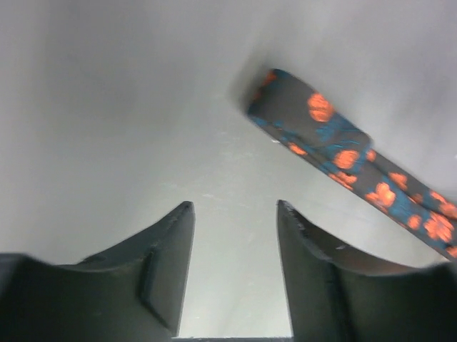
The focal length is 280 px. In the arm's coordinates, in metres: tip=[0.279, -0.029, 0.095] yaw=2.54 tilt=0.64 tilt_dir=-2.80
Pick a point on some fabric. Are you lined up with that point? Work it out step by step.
Fabric: at (286, 108)
Going straight down, the gripper lands at: (193, 161)
Offset right in the image ≈ 0.057 m
Offset up in the image ≈ 0.043 m
Image right, in the arm's axes = (cos(yaw), sin(yaw)) = (cos(2.54), sin(2.54)) = (-0.824, 0.566)
Image up, in the arm's axes = (-sin(yaw), cos(yaw)) = (-0.566, -0.824)
Move = offset right × image right + offset up × image up = 0.057 × (-0.824, 0.566) + 0.043 × (-0.566, -0.824) = (-0.071, -0.003) m
New position = tip + move = (0.279, -0.029) + (-0.071, -0.003) = (0.208, -0.032) m
Length of the move = √((-0.071)² + (-0.003)²) = 0.071 m
Lined up (within 0.02 m)? 0.071 ≥ 0.02, so no
